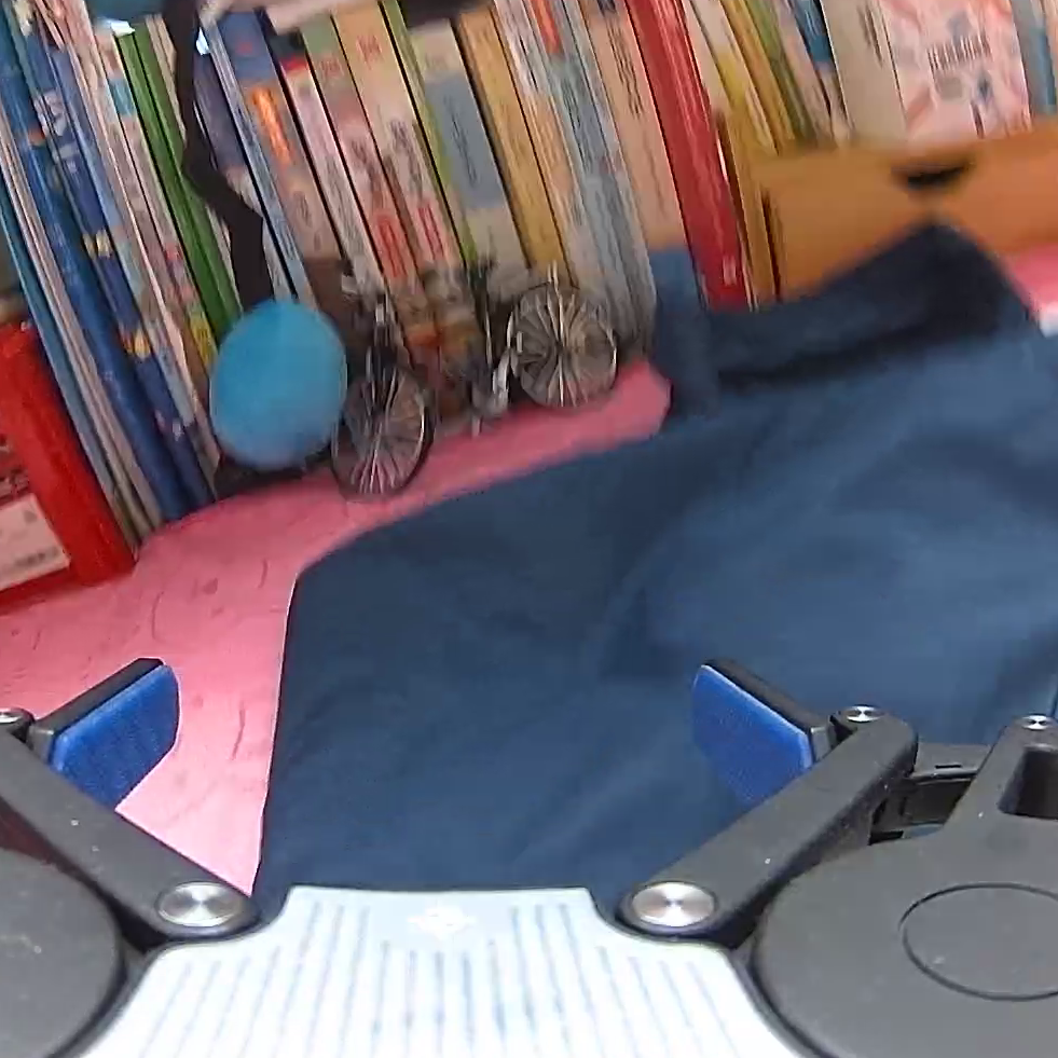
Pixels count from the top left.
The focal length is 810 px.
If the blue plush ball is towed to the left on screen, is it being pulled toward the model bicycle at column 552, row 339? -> no
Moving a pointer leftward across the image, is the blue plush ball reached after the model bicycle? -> yes
